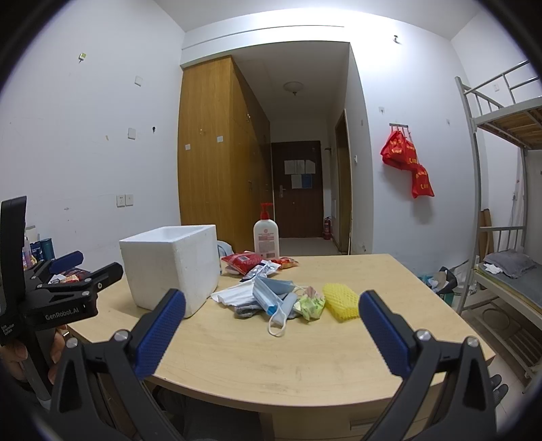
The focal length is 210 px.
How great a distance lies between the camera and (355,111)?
71.51 inches

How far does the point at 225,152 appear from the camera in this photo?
6.036ft

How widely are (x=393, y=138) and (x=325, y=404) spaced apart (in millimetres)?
1869

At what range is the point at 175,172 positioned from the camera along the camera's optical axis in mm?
1916

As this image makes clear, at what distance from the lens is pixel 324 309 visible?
1.289 ft

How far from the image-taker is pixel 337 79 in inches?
86.84

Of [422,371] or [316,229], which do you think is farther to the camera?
[316,229]

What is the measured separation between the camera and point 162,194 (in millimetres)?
1715

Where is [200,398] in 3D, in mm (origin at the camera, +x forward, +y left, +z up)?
(197, 95, -224)

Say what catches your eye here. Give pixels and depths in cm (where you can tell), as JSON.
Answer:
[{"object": "white foam box", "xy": [171, 266], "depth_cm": 34.8}, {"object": "bunk bed", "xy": [507, 190]}, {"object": "green-yellow crumpled wrapper", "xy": [309, 304], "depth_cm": 36.8}, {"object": "wooden table", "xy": [271, 366], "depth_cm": 24.7}, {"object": "pump lotion bottle", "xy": [266, 234], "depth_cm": 67.4}, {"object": "yellow foam net", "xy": [340, 302]}]

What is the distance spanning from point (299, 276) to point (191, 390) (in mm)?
428

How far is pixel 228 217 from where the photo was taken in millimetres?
1951

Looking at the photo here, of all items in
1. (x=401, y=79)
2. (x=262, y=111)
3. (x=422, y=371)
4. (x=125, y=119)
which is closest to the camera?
(x=422, y=371)

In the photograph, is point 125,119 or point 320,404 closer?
point 320,404

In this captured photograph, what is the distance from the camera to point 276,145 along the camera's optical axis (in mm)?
4215

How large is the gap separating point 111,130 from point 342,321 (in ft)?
5.528

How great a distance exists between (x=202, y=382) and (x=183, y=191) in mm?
2037

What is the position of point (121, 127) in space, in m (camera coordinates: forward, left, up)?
(1.099, 1.125, 0.771)
